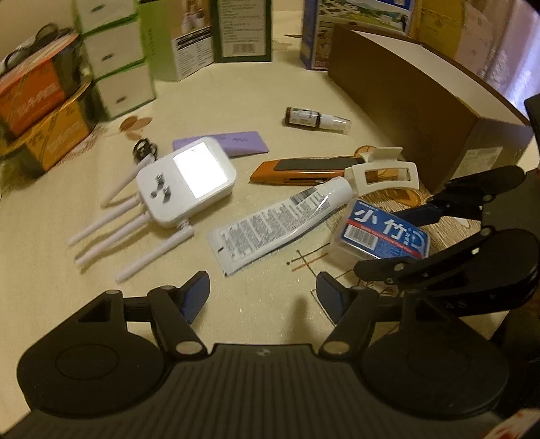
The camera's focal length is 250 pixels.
Seen from the camera, point (92, 214) lies further off than point (109, 301) by about six inches.
Seen from the camera, point (328, 232) lies further off than point (264, 338) by about two inches.
The distance between the lens and point (390, 85) is eleven inches.
Along the camera's viewing axis, point (71, 77) is ten inches out.
Point (264, 338) lies at a distance from point (328, 232) of about four inches.
